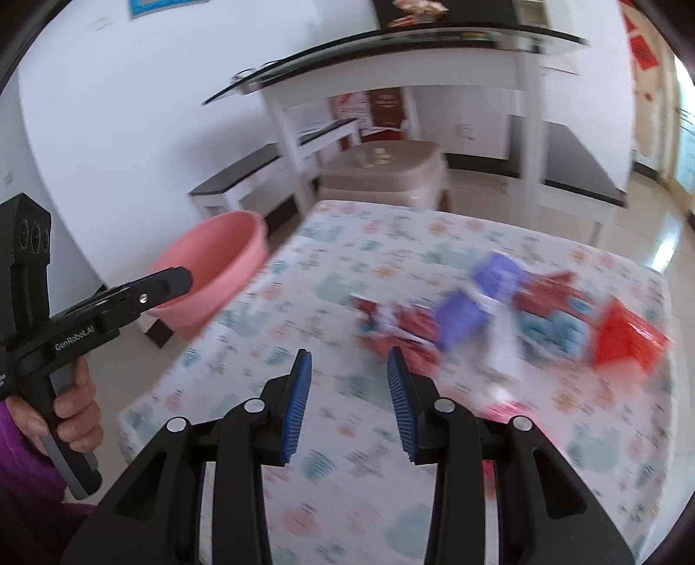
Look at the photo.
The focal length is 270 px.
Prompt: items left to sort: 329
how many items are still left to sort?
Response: there are 329 items left to sort.

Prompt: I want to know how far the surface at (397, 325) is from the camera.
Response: About 199 millimeters.

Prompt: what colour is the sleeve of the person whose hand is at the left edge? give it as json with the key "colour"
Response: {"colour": "purple"}

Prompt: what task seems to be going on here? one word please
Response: tidying

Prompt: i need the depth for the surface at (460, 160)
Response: About 1473 millimeters.

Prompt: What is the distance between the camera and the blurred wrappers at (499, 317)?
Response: About 198 millimeters.

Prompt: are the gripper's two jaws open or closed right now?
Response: open, with nothing between the tips

